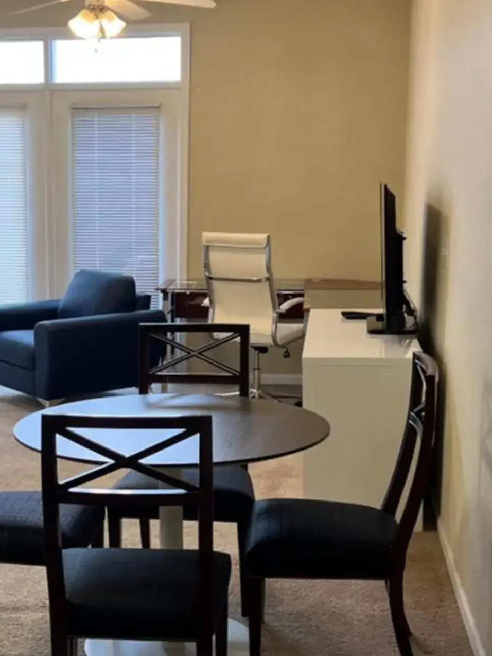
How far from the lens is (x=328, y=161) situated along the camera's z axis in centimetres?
681

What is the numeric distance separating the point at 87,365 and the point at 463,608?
2.77 meters

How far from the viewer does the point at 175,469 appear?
268cm

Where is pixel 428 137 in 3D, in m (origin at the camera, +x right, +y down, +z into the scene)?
(0.88, -0.93, 5.20)

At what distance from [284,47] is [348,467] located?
137 inches

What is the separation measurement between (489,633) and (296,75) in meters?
4.51

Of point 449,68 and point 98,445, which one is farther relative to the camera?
point 449,68

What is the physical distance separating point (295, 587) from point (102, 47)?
440cm

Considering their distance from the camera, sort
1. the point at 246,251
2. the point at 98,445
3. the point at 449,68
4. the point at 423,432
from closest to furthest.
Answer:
the point at 98,445 < the point at 423,432 < the point at 449,68 < the point at 246,251

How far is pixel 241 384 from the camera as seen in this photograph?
356cm

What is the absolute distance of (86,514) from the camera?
306 cm

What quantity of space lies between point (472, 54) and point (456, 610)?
1.91m

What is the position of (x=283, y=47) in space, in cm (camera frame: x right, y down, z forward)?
(23, -179, 670)

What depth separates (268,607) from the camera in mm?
3516

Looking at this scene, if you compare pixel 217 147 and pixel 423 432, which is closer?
pixel 423 432

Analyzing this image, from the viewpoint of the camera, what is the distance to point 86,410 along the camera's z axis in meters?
3.16

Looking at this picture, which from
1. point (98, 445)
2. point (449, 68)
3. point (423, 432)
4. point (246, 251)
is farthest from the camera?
point (246, 251)

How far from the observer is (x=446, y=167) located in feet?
14.4

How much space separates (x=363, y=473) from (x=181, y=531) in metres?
1.17

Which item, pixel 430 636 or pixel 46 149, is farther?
pixel 46 149

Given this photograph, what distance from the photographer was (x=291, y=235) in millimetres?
6902

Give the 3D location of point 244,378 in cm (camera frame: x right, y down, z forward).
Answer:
(-1, 17, 356)

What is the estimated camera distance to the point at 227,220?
692 cm
